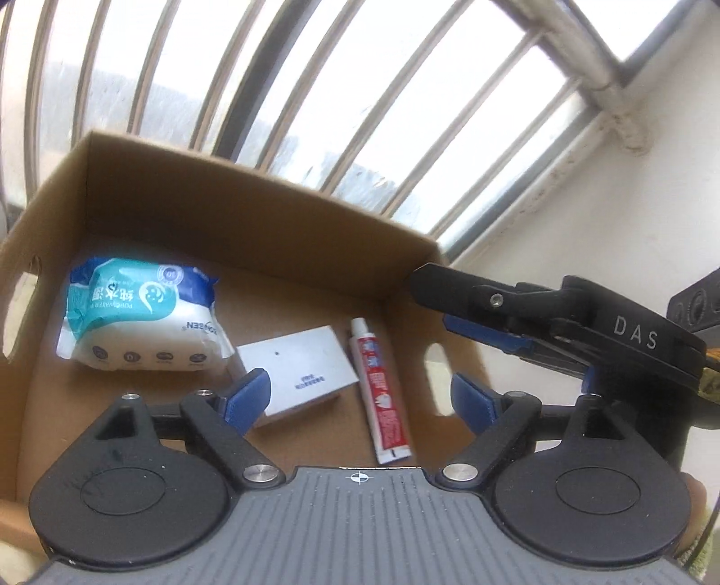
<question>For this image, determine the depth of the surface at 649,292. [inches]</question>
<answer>18.3 in</answer>
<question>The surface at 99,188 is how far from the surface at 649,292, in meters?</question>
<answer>0.816 m</answer>
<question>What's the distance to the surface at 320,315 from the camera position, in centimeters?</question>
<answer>36.4 cm</answer>
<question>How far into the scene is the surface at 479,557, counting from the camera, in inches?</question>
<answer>1.6 in</answer>
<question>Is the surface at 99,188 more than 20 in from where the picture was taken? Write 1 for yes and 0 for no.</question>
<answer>0</answer>
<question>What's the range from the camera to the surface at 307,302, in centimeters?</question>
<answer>36.3 cm</answer>
